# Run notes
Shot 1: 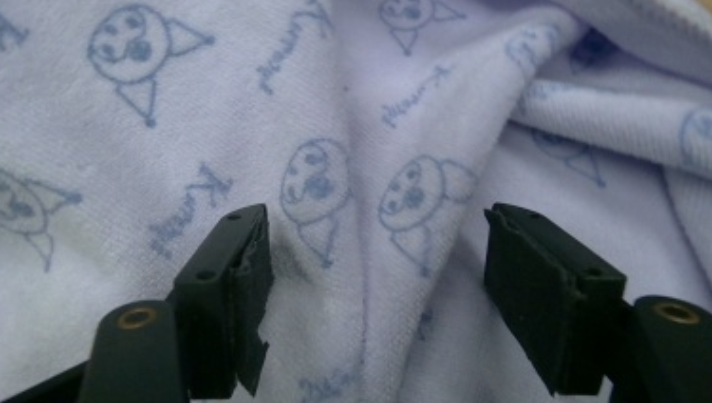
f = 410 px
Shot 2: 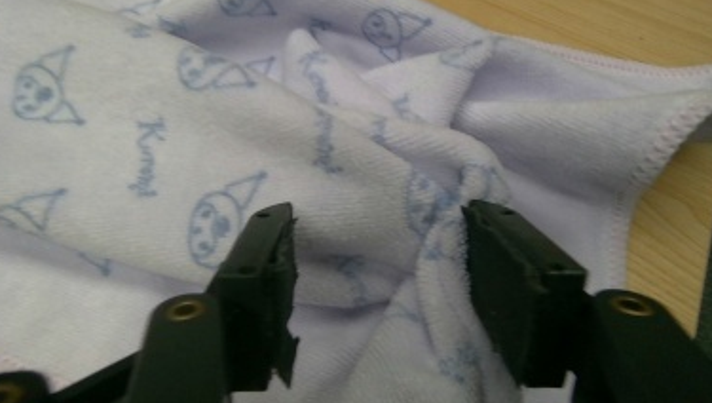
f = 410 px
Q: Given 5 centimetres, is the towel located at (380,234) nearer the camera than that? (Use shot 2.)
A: No.
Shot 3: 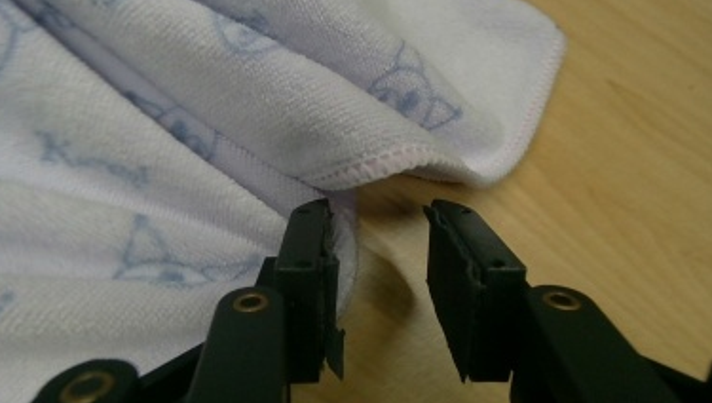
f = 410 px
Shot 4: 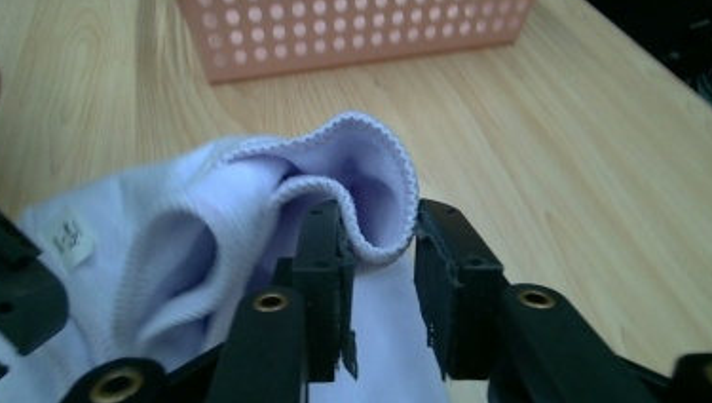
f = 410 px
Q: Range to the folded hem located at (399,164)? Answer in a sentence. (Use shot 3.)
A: I'd estimate 9.1 centimetres.
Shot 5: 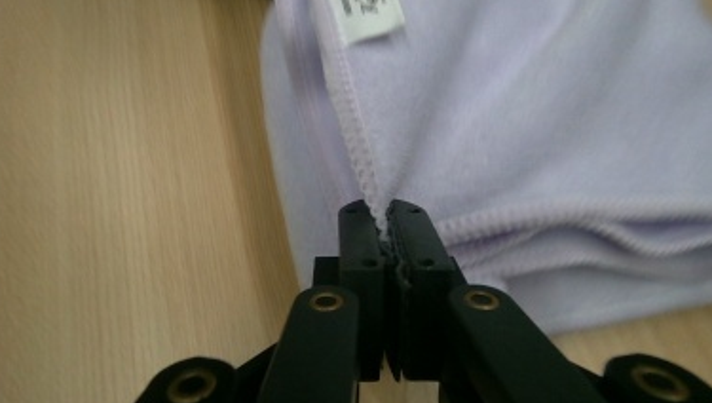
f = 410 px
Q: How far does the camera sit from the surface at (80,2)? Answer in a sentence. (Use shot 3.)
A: The depth is 9.6 centimetres.
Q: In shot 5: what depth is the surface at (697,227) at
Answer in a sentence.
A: It's roughly 16.5 centimetres from the lens.
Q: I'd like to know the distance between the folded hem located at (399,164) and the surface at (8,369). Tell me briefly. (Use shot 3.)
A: Roughly 8.5 centimetres.
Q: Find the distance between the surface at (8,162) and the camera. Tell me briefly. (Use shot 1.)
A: About 11.1 centimetres from the camera.
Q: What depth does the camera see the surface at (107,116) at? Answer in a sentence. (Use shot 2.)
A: That's 13.2 centimetres.
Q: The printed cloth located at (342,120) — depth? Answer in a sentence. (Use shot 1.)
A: It's roughly 11.6 centimetres from the lens.
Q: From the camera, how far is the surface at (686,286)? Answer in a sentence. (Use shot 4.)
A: It's about 23.3 centimetres away.
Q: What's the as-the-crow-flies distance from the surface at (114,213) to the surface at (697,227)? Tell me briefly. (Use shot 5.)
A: Roughly 22.3 centimetres.
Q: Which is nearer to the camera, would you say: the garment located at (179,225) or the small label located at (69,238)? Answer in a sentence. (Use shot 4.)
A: The garment is closer to the camera.
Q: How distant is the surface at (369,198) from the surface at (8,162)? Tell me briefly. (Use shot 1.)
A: Straight line: 10.1 centimetres.
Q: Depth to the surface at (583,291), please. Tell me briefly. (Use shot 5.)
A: Depth: 16.3 centimetres.
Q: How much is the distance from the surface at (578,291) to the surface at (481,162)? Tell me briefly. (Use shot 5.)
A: Looks like 6.7 centimetres.
